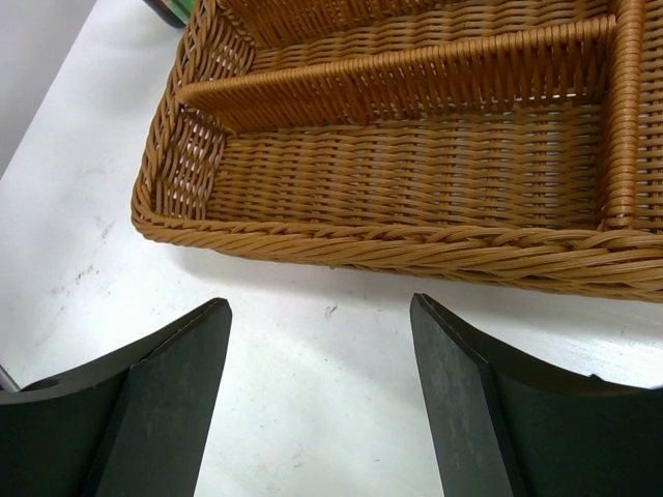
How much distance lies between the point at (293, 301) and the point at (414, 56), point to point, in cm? ~15.5 centimetres.
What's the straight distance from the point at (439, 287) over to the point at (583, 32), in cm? ~12.9 centimetres.
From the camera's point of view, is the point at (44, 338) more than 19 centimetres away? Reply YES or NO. YES.
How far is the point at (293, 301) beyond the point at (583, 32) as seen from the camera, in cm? ~9.5 centimetres.
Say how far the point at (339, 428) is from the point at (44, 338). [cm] ~31.5 centimetres.
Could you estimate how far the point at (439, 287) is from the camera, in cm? ~21.7 centimetres.
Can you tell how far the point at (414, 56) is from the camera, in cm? ~19.7 centimetres.
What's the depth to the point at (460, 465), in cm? ~9.3 centimetres.
